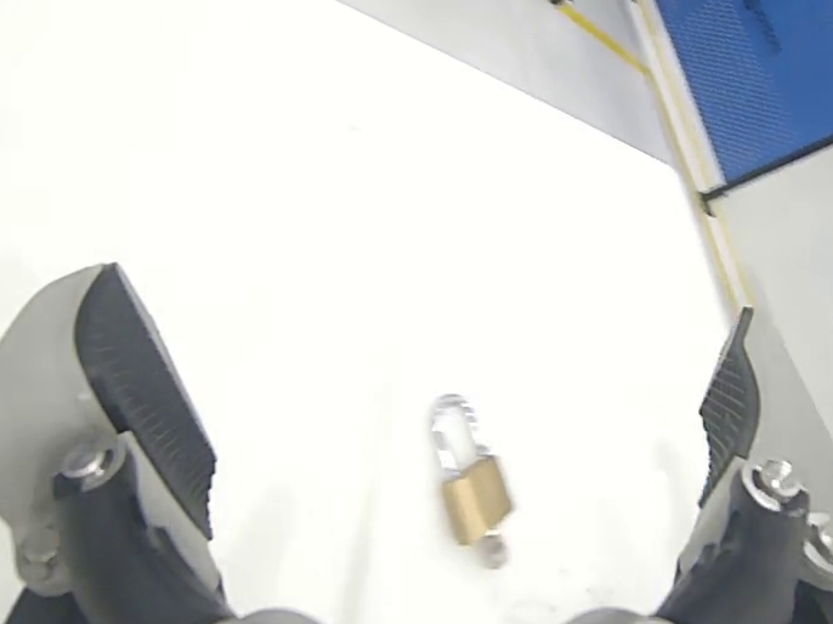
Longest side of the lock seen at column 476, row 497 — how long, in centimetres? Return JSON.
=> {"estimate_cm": 9.8}
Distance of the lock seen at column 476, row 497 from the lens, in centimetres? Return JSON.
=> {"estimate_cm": 31.1}
